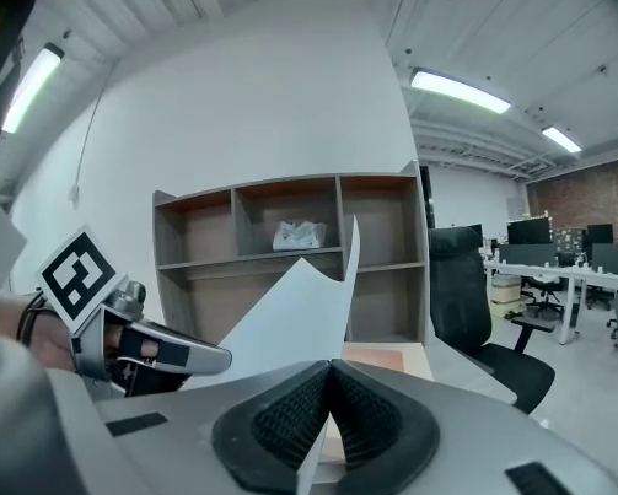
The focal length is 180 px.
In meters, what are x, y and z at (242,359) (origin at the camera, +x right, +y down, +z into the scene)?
(-0.072, 0.114, 0.169)

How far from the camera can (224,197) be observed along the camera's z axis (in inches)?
23.44

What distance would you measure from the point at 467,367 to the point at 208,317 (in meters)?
0.89

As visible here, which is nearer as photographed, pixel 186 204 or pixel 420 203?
pixel 420 203

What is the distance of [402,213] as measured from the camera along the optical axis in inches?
24.86

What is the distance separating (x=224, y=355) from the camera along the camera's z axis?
6.31 inches

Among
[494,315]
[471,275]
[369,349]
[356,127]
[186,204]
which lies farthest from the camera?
[494,315]

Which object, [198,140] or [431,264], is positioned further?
[431,264]

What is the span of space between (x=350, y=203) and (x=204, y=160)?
59.9 centimetres

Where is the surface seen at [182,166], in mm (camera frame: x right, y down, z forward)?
(-528, -345, 687)

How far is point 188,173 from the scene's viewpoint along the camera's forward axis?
684 millimetres

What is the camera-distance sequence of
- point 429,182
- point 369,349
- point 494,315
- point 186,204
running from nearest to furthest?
point 369,349 < point 186,204 < point 494,315 < point 429,182

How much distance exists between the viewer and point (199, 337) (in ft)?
2.17

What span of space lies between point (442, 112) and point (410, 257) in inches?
104.95

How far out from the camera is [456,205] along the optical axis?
2986mm

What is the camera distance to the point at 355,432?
2.58 inches

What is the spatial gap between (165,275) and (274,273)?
392mm

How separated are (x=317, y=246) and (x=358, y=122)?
0.54 m

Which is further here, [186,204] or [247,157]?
[247,157]

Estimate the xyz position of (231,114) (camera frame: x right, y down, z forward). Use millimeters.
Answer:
(-330, -557, 684)

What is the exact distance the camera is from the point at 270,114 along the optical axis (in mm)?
675

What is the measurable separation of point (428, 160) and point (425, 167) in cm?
15.7

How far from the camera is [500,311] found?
1.64 m
